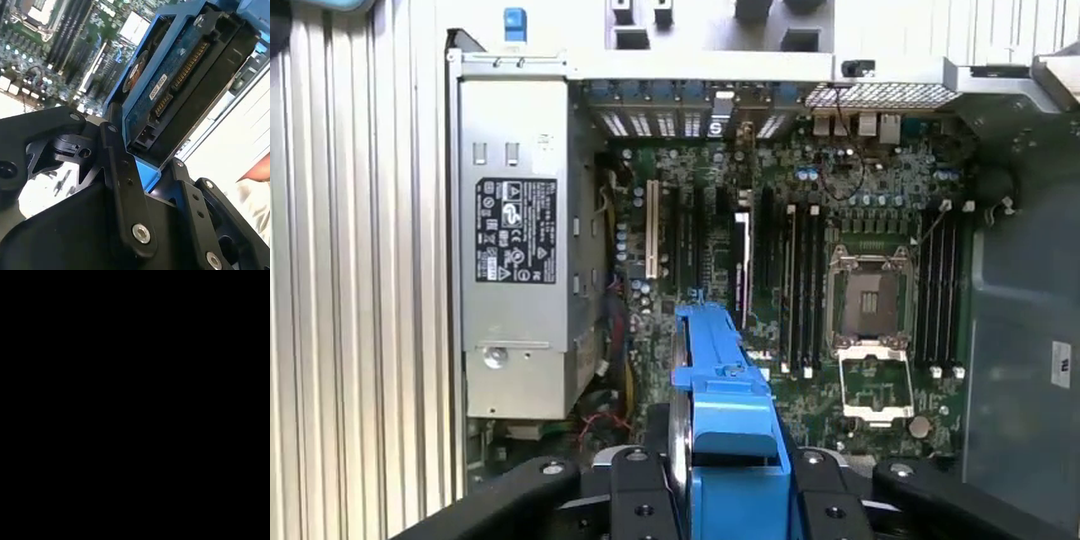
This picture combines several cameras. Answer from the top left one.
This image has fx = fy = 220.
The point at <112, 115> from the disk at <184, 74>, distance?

I get 0.051 m.

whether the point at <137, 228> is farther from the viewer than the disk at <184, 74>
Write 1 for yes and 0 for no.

0

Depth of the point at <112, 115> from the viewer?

It's roughly 0.136 m from the lens.

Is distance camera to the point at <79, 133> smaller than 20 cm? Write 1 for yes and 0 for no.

1

